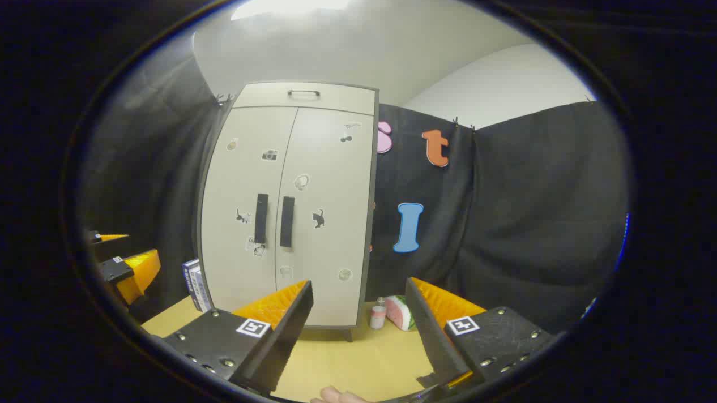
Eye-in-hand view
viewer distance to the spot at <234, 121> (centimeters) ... 47.3
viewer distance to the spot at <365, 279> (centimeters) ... 50.2
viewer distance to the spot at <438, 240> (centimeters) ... 101.7
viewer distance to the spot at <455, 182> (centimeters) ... 100.8
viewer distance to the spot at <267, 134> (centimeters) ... 49.4
